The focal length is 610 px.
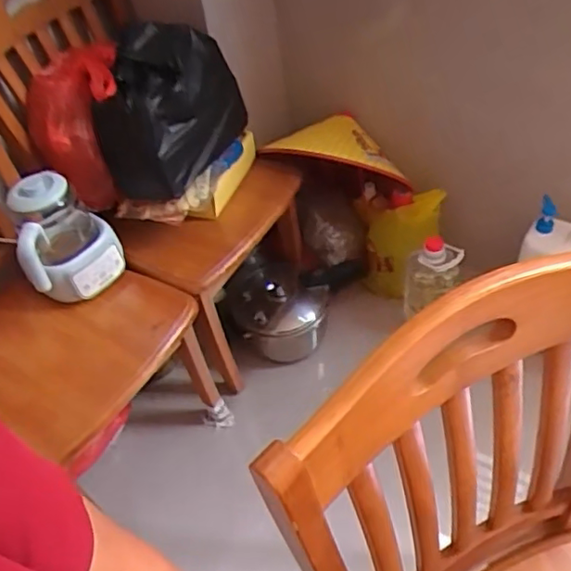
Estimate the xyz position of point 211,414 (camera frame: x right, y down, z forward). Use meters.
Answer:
(-0.176, 0.309, 1.445)

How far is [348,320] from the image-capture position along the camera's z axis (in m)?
1.61

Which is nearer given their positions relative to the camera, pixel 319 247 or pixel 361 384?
pixel 361 384

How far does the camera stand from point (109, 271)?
1191 mm

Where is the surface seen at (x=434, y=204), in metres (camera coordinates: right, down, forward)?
(0.359, -0.196, 1.462)

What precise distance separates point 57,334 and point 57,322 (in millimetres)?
32

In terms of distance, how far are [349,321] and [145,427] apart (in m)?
0.59

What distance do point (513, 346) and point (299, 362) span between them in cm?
104.9

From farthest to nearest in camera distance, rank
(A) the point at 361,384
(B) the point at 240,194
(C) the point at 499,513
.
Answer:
(B) the point at 240,194 > (C) the point at 499,513 > (A) the point at 361,384

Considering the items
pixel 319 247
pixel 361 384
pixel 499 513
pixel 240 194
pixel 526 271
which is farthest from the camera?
pixel 319 247

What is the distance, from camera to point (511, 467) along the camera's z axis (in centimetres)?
68.4

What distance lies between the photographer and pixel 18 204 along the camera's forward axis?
1.10m

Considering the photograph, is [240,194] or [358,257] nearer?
[240,194]

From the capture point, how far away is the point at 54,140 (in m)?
1.21

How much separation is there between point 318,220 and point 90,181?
58.8cm

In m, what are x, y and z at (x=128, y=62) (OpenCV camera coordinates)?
(-0.299, -0.425, 1.153)

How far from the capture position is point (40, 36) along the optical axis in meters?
1.25

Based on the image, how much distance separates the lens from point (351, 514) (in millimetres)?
1153

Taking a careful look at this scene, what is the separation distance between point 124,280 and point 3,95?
1.401 feet

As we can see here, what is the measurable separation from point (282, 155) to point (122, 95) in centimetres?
45.2

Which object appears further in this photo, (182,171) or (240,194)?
(240,194)

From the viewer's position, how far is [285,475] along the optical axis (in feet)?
1.38

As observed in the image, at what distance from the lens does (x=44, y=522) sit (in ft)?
1.00
